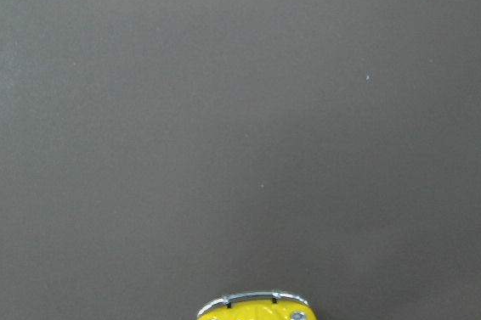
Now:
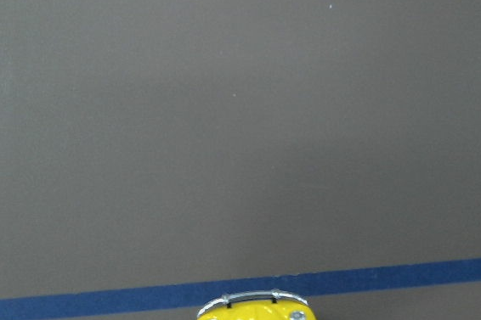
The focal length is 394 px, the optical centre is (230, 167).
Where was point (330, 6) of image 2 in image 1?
[367, 76]
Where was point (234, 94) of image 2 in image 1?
[262, 182]
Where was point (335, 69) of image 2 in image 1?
[373, 150]
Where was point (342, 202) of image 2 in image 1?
[382, 305]
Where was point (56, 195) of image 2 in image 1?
[72, 302]
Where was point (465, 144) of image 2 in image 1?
out of view
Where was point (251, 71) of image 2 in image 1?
[280, 155]
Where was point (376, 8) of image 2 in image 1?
[419, 76]
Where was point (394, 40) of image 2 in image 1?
[438, 114]
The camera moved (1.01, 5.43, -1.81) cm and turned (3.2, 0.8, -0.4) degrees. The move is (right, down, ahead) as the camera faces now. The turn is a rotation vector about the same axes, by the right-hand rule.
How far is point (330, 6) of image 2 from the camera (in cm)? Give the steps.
Same point in image 1: (367, 76)
Lens distortion: small
Corrected for the turn = (367, 76) rotated by (-3.2, -0.8, 0.4) degrees = (360, 100)
Disparity in y = 100 - 6 = 94 px
Pixels from centre = 100 - 167 = -67 px
Depth = (focal length * move down - pixels from centre * move ahead) / disparity = (394 * 5.43 - (-67) * (-1.81)) / 94 = (2139.42 - 121.27) / 94 = 2018.15 / 94 = 21.5 cm
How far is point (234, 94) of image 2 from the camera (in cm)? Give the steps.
Same point in image 1: (262, 182)
Lens distortion: small
Corrected for the turn = (262, 182) rotated by (-3.2, -0.8, 0.4) degrees = (256, 204)
Disparity in y = 204 - 94 = 110 px
Pixels from centre = 204 - 167 = 37 px
Depth = (focal length * move down - pixels from centre * move ahead) / disparity = (394 * 5.43 - 37 * (-1.81)) / 110 = (2139.42 - (-66.97)) / 110 = 2206.39 / 110 = 20.1 cm
